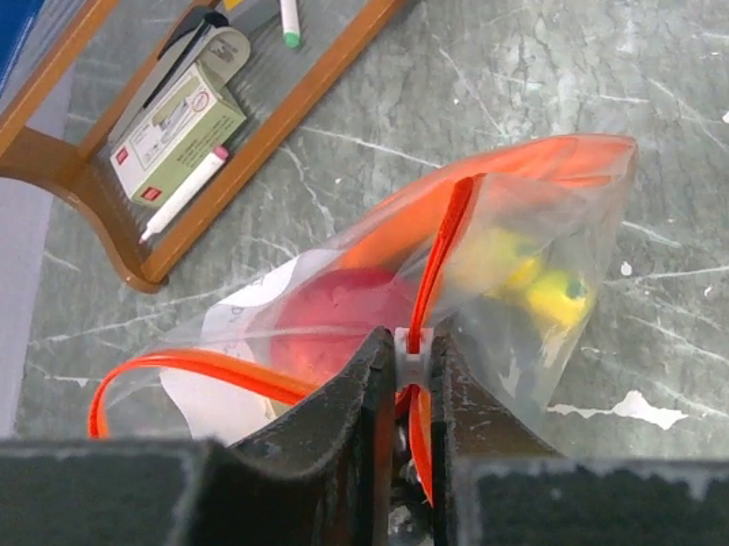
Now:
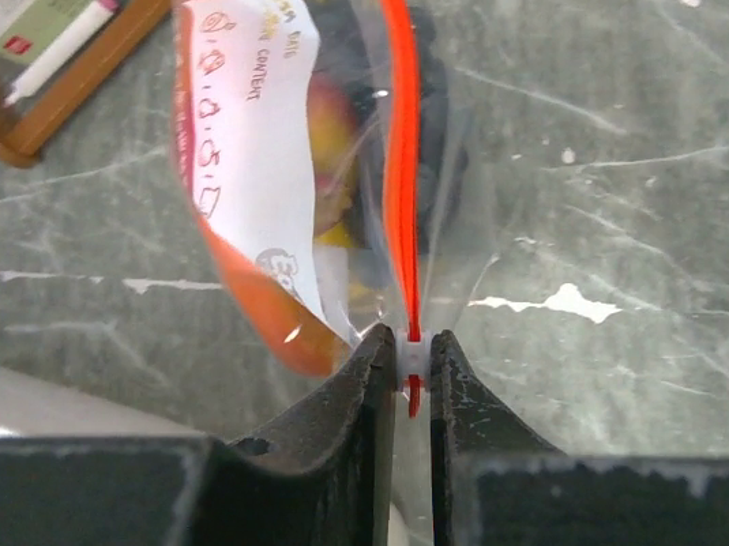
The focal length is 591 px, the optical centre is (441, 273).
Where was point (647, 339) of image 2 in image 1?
[716, 445]
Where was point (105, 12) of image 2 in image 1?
[218, 161]
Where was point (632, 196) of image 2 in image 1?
[691, 305]
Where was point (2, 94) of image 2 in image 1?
[137, 232]
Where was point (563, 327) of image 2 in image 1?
[631, 433]
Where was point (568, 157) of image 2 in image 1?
[626, 270]
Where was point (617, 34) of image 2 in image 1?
[665, 154]
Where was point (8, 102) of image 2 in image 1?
[142, 239]
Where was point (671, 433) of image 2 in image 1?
out of view
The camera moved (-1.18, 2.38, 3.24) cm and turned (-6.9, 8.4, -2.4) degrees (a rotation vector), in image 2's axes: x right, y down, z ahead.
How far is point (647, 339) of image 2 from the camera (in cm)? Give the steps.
In image 1: (716, 445)
Lens distortion: small
With the camera's turn undone = (716, 445) rotated by (6.9, -8.4, 2.4) degrees = (606, 372)
Disparity in x = 606 - 647 = -41 px
Pixels from centre = 606 - 441 = 165 px
Depth = (focal length × move right - pixels from centre × move ahead) / disparity = (591 × (-1.18) - 165 × 3.24) / (-41) = (-697.38 - 534.6) / (-41) = -1231.98 / (-41) = 30.0 cm
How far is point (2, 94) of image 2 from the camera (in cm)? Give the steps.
In image 1: (137, 232)
Lens distortion: too large to triangulate
Estimated depth ≈ 42.2 cm
